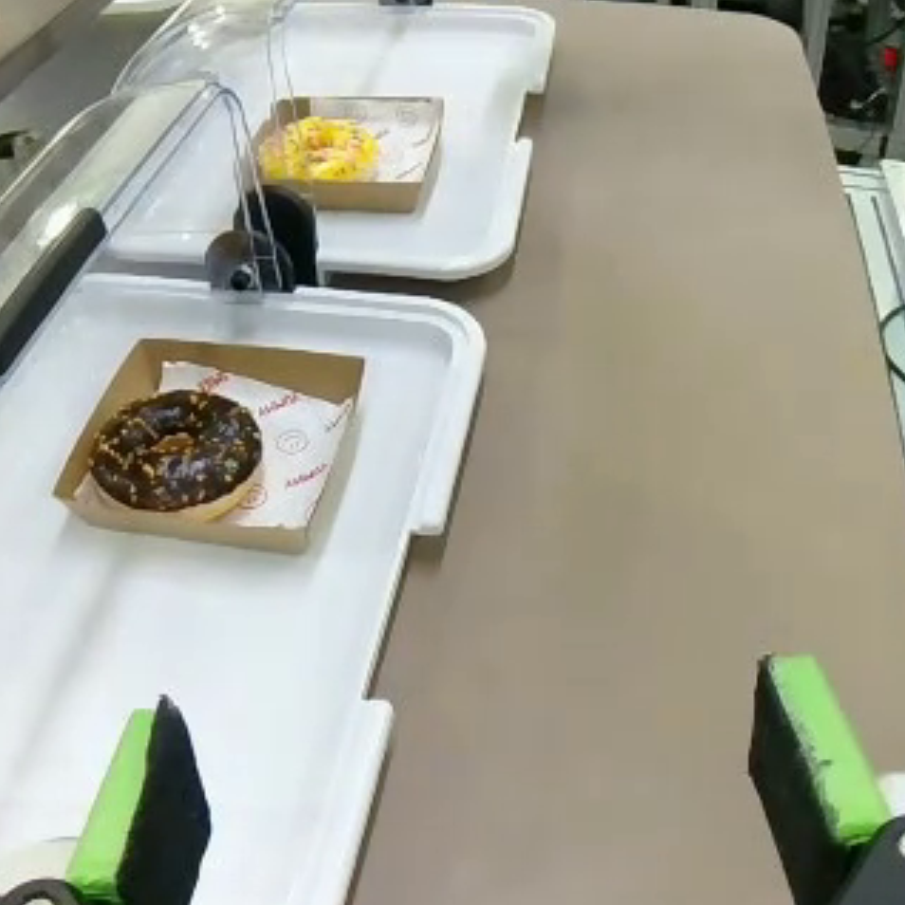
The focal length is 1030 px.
### Suppose the robot is aiming for the dark chocolate donut at (177, 445) but is positioned above the yellow donut at (320, 149) by mistake. To fix this, should it move right or left? Return JSON.
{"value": "left"}

### Suppose the image is a map with north at the top. Is the dark chocolate donut at (177, 445) north of the yellow donut at (320, 149)? Return JSON.
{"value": "no"}

### If the yellow donut at (320, 149) is tapped gently on its left side as the camera sees it, so it shifts a bit, are the dark chocolate donut at (177, 445) and the yellow donut at (320, 149) closer together or further apart afterwards? Return JSON.
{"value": "further apart"}

